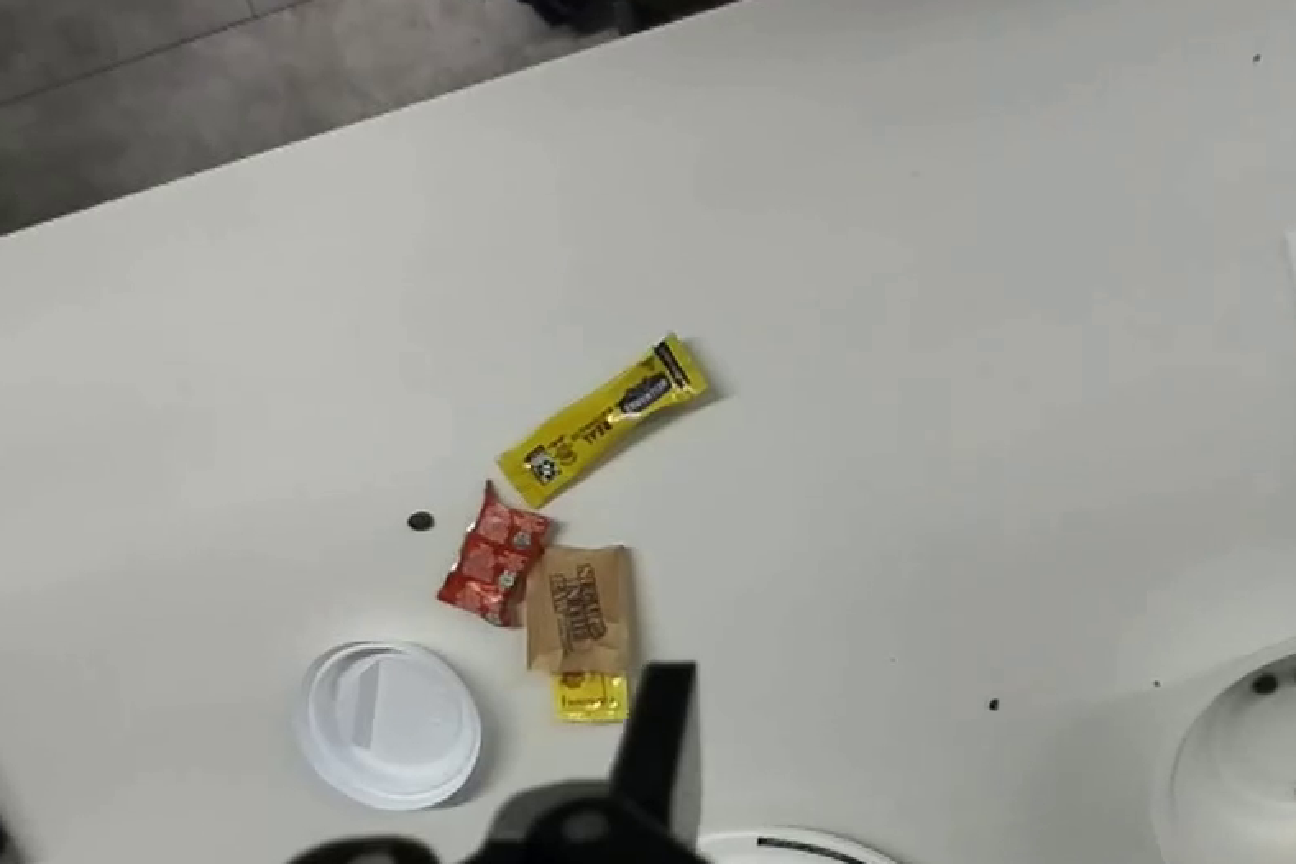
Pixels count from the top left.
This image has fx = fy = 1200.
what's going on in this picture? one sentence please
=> a few condiment and sugar packets and a white plastic lid are lying on a white table, with part of a black gripper showing at the bottom.
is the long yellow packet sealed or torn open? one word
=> sealed
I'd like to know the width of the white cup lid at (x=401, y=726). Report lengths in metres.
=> 0.092 meters
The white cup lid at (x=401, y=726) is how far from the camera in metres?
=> 0.606 meters
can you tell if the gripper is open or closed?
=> not clear from this view
